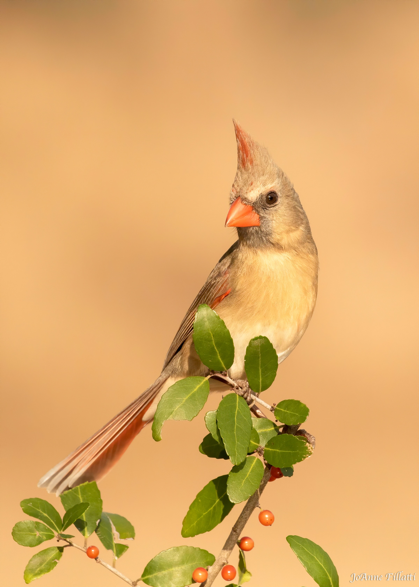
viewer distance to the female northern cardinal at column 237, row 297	38.8 cm
